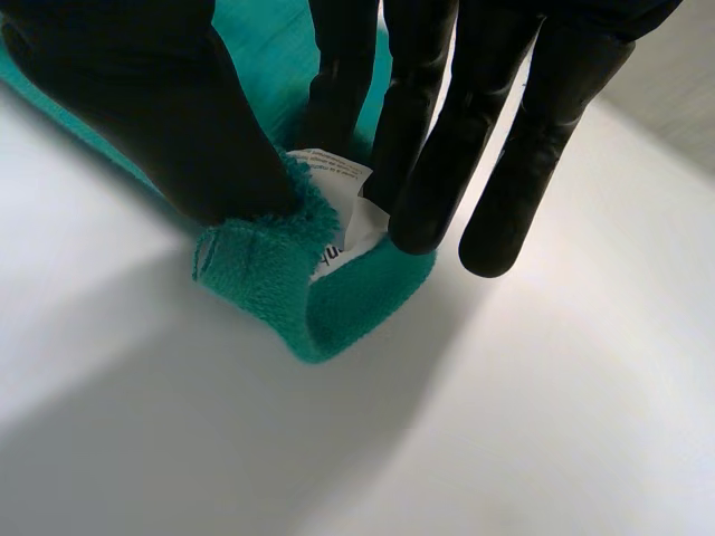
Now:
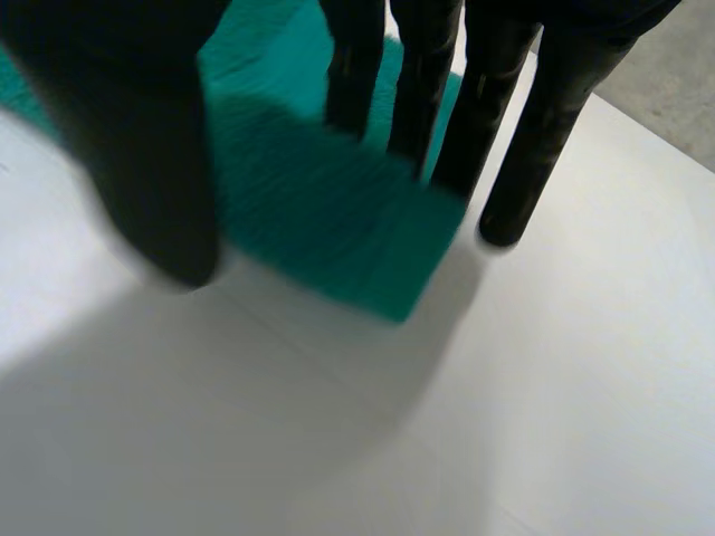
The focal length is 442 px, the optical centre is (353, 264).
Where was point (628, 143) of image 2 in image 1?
[692, 195]
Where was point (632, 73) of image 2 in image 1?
[700, 138]
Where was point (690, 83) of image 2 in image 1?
out of view
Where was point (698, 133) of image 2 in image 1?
out of view
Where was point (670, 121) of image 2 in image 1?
out of view
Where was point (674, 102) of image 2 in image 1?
out of view
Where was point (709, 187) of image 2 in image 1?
out of view
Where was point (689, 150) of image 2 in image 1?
out of view
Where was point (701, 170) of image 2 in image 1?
out of view
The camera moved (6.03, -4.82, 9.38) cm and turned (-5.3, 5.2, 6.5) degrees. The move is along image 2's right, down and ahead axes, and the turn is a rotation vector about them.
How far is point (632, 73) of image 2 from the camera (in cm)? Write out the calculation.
Same point in image 1: (700, 138)
Lens distortion: small
Without the rotation = (700, 138) rotated by (5.3, -5.2, -6.5) degrees = (632, 66)
Shift in y = 66 - 73 = -7 px, too small to triangulate
Depth ≈ 49.1 cm
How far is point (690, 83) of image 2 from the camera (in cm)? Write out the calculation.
Same point in image 1: out of view, so can't triangulate
Depth ≈ 47.2 cm
